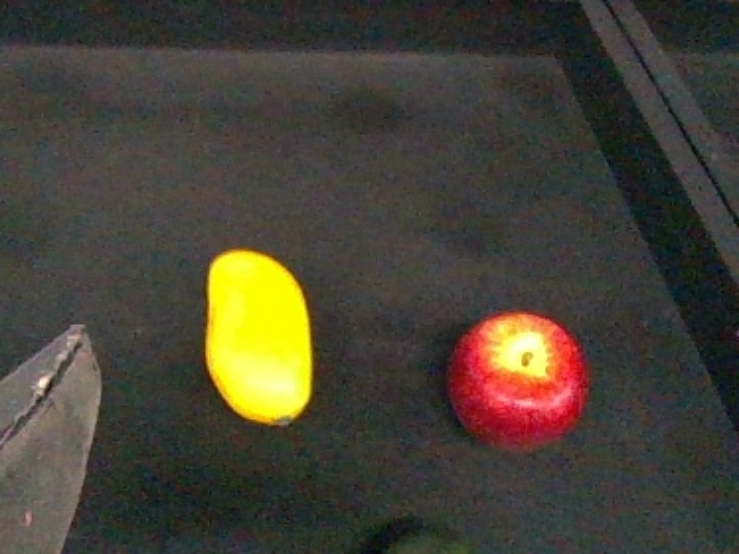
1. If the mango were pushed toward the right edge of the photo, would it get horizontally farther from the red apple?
no
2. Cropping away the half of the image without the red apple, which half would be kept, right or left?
right
